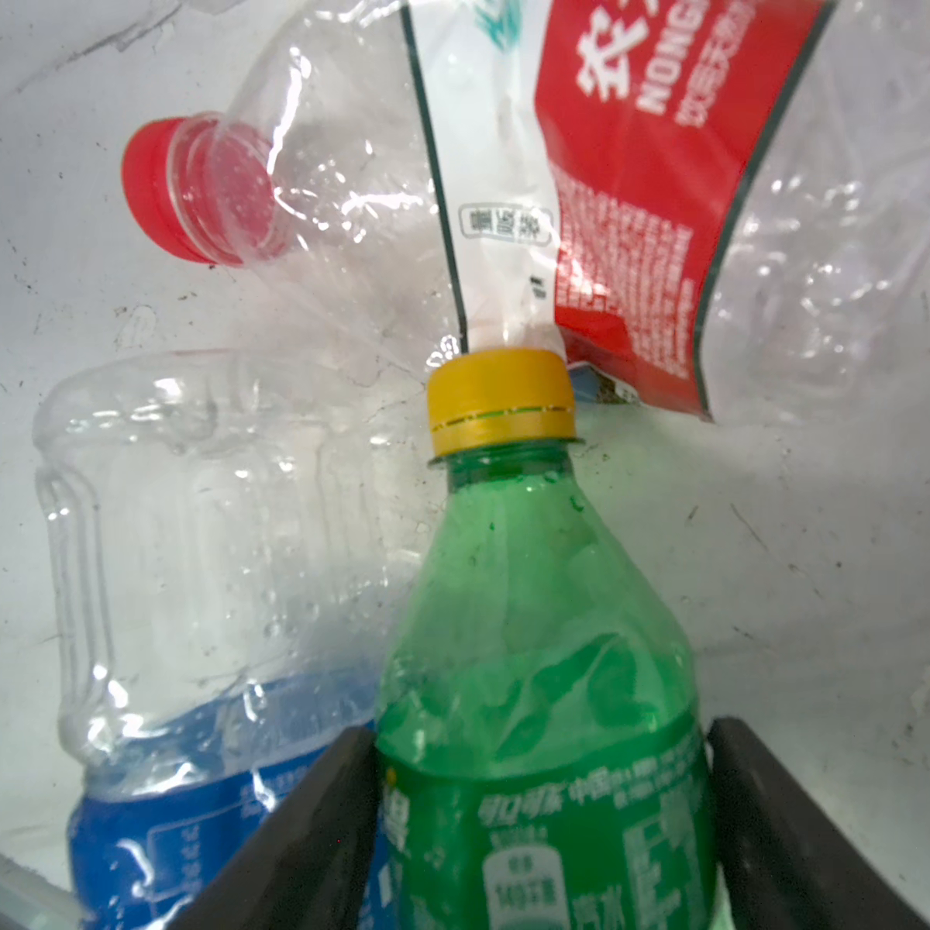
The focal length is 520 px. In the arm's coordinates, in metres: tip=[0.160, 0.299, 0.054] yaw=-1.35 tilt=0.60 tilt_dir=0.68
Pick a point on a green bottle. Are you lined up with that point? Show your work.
Green bottle: pixel (540, 731)
Spot straight below the gripper: (533, 749)
Gap right in the picture ≈ 0.007 m
Gap up in the picture ≈ 0.012 m
Picture right, in the arm's axes = (cos(yaw), sin(yaw)) = (cos(-1.35), sin(-1.35)) = (0.219, -0.976)
Picture up, in the arm's axes = (-sin(yaw), cos(yaw)) = (0.976, 0.219)
Move = gap right * picture right + gap up * picture up = 0.007 * (0.219, -0.976) + 0.012 * (0.976, 0.219) = (0.013, -0.004) m
Goal = tip + move = (0.160, 0.299) + (0.013, -0.004) = (0.173, 0.295) m
Distance to move = sqrt(0.013^2 + (-0.004)^2) = 0.014 m
Lined up (within 0.02 m)? 0.014 < 0.02, so yes
